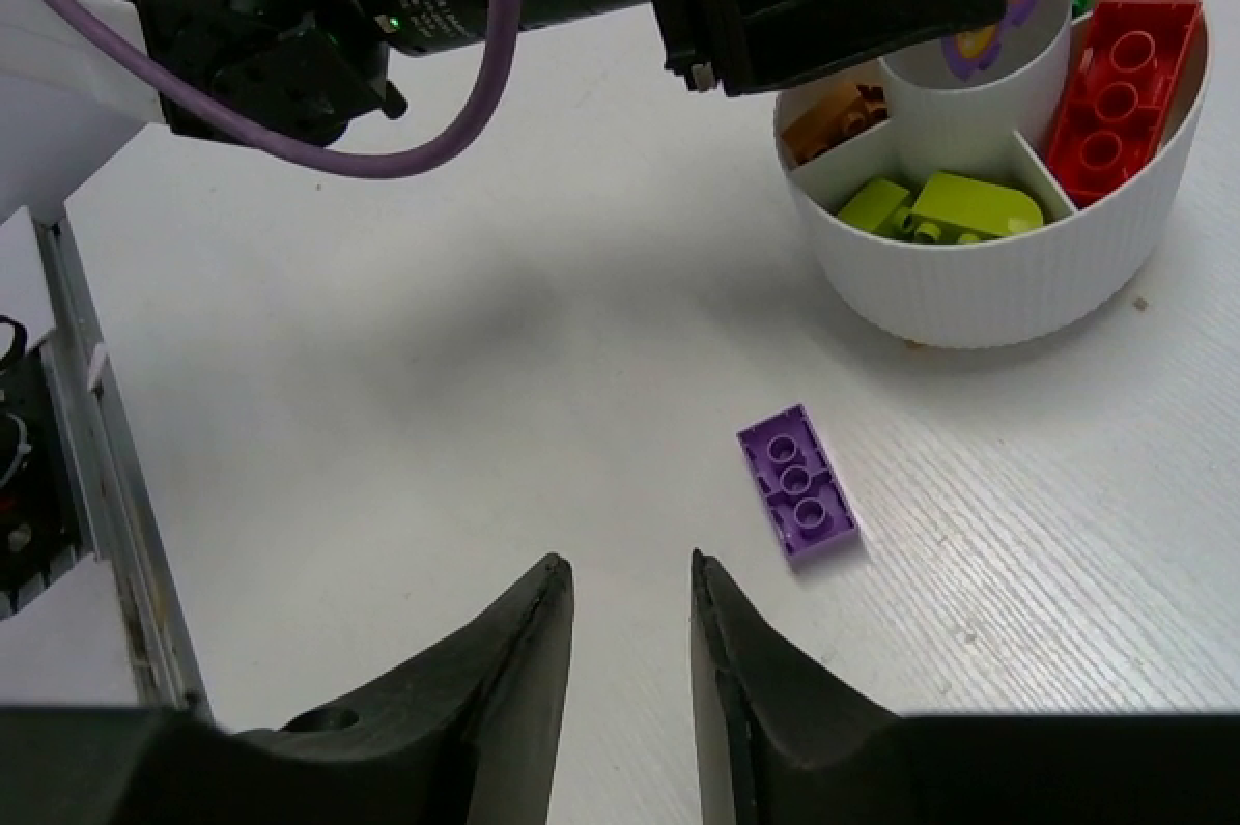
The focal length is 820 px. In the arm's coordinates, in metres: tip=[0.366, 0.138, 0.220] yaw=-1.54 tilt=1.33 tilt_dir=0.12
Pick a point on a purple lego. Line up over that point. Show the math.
Purple lego: pixel (803, 498)
Spot straight below the gripper: (823, 727)
Gap right in the picture ≈ 0.002 m
Gap up in the picture ≈ 0.091 m
Picture right, in the arm's axes = (cos(yaw), sin(yaw)) = (cos(-1.54), sin(-1.54)) = (0.031, -1.000)
Picture up, in the arm's axes = (-sin(yaw), cos(yaw)) = (1.000, 0.031)
Move = gap right × picture right + gap up × picture up = 0.002 × (0.031, -1.000) + 0.091 × (1.000, 0.031) = (0.091, 0.001) m
Goal = tip + move = (0.366, 0.138) + (0.091, 0.001) = (0.457, 0.139) m
Length of the move = √(0.091² + 0.001²) = 0.091 m
Lined up already (within 0.02 m)? 0.091 ≥ 0.02, so no
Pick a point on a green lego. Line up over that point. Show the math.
Green lego: pixel (961, 212)
Spot straight below the gripper: (823, 727)
Gap right in the picture ≈ 0.078 m
Gap up in the picture ≈ 0.163 m
Picture right, in the arm's axes = (cos(yaw), sin(yaw)) = (cos(-1.54), sin(-1.54)) = (0.031, -1.000)
Picture up, in the arm's axes = (-sin(yaw), cos(yaw)) = (1.000, 0.031)
Move = gap right × picture right + gap up × picture up = 0.078 × (0.031, -1.000) + 0.163 × (1.000, 0.031) = (0.165, -0.073) m
Goal = tip + move = (0.366, 0.138) + (0.165, -0.073) = (0.531, 0.065) m
Length of the move = √(0.165² + (-0.073)²) = 0.180 m
Lined up already (within 0.02 m)? 0.180 ≥ 0.02, so no
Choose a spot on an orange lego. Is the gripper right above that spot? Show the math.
Orange lego: pixel (855, 104)
Spot straight below the gripper: (823, 727)
Gap right in the picture ≈ 0.047 m
Gap up in the picture ≈ 0.225 m
Picture right, in the arm's axes = (cos(yaw), sin(yaw)) = (cos(-1.54), sin(-1.54)) = (0.031, -1.000)
Picture up, in the arm's axes = (-sin(yaw), cos(yaw)) = (1.000, 0.031)
Move = gap right × picture right + gap up × picture up = 0.047 × (0.031, -1.000) + 0.225 × (1.000, 0.031) = (0.226, -0.040) m
Goal = tip + move = (0.366, 0.138) + (0.226, -0.040) = (0.592, 0.098) m
Length of the move = √(0.226² + (-0.040)²) = 0.230 m
Lined up (within 0.02 m)? 0.230 ≥ 0.02, so no
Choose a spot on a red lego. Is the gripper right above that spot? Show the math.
Red lego: pixel (1122, 88)
Spot straight below the gripper: (823, 727)
Gap right in the picture ≈ 0.136 m
Gap up in the picture ≈ 0.192 m
Picture right, in the arm's axes = (cos(yaw), sin(yaw)) = (cos(-1.54), sin(-1.54)) = (0.031, -1.000)
Picture up, in the arm's axes = (-sin(yaw), cos(yaw)) = (1.000, 0.031)
Move = gap right × picture right + gap up × picture up = 0.136 × (0.031, -1.000) + 0.192 × (1.000, 0.031) = (0.196, -0.130) m
Goal = tip + move = (0.366, 0.138) + (0.196, -0.130) = (0.562, 0.008) m
Length of the move = √(0.196² + (-0.130)²) = 0.235 m
Lined up (within 0.02 m)? 0.235 ≥ 0.02, so no
